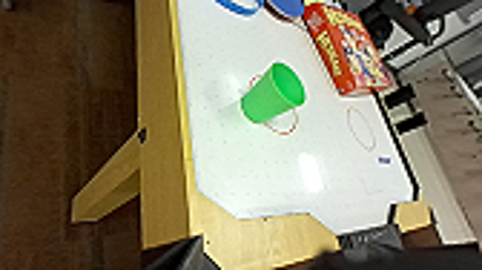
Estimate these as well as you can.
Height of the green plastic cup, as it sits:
0.09 meters
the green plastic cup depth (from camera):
0.38 meters
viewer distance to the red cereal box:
0.75 meters
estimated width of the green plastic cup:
0.07 meters
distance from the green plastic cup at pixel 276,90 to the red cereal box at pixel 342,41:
0.48 meters
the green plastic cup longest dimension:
0.11 meters
